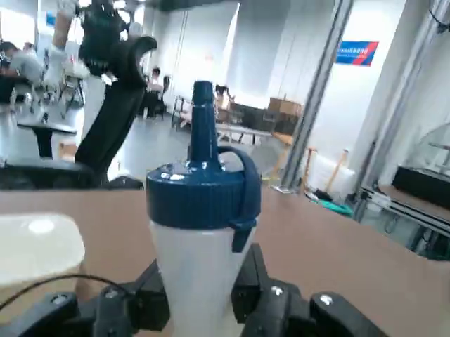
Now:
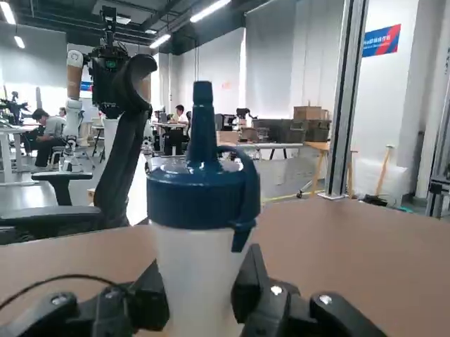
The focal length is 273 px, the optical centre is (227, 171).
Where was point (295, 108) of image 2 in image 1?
[271, 99]
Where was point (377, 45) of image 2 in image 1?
[355, 56]
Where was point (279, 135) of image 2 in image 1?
[251, 122]
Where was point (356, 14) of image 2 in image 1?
[328, 56]
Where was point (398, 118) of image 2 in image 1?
[358, 126]
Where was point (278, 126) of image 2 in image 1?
[252, 113]
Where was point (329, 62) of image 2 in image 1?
[311, 59]
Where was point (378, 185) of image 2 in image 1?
[329, 183]
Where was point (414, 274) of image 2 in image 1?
[317, 249]
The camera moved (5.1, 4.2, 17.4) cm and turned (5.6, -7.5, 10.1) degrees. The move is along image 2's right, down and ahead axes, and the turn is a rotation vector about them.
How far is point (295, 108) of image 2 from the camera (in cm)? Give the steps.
Same point in image 1: (271, 99)
Lens distortion: small
Without the rotation = (271, 99) rotated by (-5.6, 7.5, -10.1) degrees = (296, 116)
Shift in y = 116 - 108 = 8 px, too small to triangulate
Estimated depth: about 310.0 cm
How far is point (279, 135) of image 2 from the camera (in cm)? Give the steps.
Same point in image 1: (251, 122)
Lens distortion: small
Without the rotation = (251, 122) rotated by (-5.6, 7.5, -10.1) degrees = (280, 142)
Shift in y = 142 - 135 = 7 px, too small to triangulate
Estimated depth: about 259.2 cm
